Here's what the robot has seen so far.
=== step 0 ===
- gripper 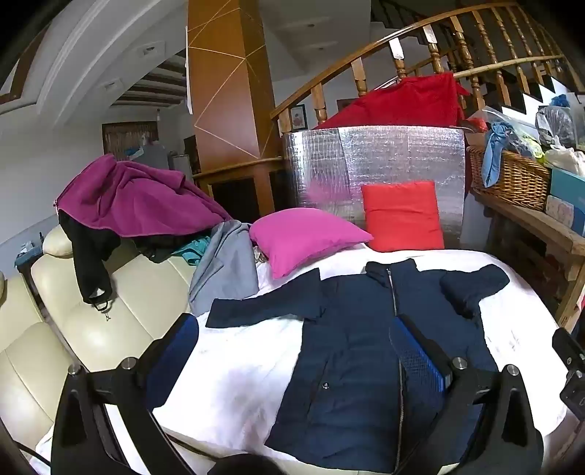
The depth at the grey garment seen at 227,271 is 78.8 cm.
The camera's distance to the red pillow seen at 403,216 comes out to 97.8 cm.
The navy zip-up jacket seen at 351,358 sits 43.1 cm from the camera.
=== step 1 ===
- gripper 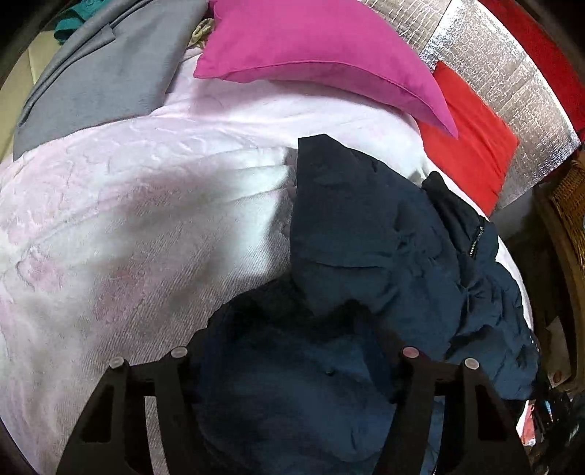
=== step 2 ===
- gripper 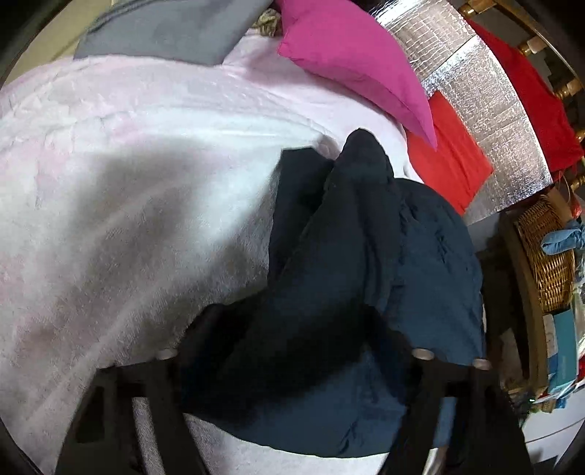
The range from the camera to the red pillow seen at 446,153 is 59.0 cm.
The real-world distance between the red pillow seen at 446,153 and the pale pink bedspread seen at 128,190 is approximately 85.6 cm.
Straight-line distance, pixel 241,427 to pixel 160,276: 8.7 cm.
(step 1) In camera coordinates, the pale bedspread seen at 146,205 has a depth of 14.7 cm.
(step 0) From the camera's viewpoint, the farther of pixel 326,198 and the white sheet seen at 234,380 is pixel 326,198.
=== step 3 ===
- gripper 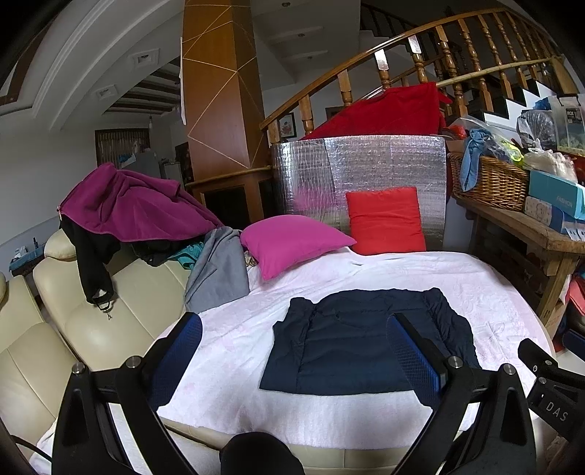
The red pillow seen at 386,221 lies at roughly 106.5 cm from the camera.
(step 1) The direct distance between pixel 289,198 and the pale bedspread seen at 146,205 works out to 12.4 cm.
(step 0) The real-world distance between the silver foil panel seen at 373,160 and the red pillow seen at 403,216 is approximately 32.3 cm.
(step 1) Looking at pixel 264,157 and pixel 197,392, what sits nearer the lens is pixel 197,392.
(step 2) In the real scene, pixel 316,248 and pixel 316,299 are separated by 3.1 cm, point to point.
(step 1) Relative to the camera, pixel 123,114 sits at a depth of 17.6 cm.
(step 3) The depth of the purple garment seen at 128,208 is 60.9 cm.
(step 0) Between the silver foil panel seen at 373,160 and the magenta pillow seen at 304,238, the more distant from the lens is the silver foil panel.
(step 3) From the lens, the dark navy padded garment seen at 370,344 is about 41.7 cm away.
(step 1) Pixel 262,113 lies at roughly 24.9 cm from the camera.
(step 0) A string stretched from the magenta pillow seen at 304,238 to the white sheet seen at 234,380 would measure 50.6 cm.
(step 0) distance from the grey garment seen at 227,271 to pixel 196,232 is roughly 19.9 cm
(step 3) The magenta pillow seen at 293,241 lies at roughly 83.8 cm from the camera.
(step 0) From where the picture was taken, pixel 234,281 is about 77.1 cm away.
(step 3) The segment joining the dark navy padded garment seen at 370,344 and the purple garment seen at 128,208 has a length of 81.5 cm.
